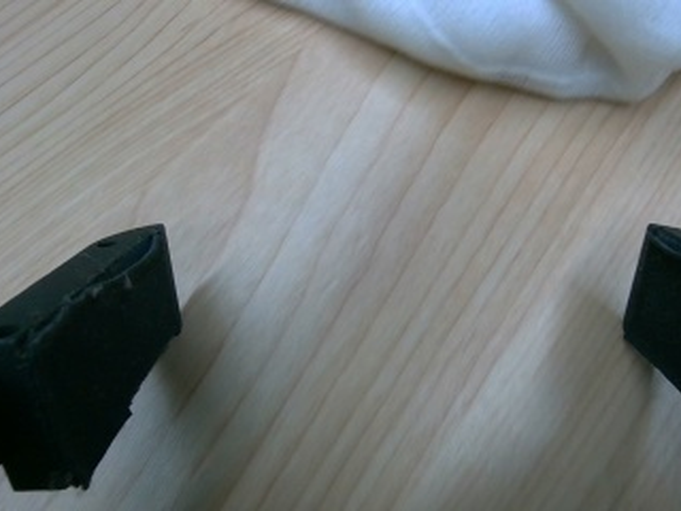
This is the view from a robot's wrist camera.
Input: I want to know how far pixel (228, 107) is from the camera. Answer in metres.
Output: 0.118 m.
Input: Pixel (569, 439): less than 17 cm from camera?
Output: Yes.
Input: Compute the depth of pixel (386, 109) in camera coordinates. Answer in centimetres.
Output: 11.6 cm.
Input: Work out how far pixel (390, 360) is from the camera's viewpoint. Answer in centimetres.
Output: 9.2 cm.
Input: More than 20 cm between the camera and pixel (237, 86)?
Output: No.
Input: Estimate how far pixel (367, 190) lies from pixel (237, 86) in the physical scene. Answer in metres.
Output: 0.046 m.
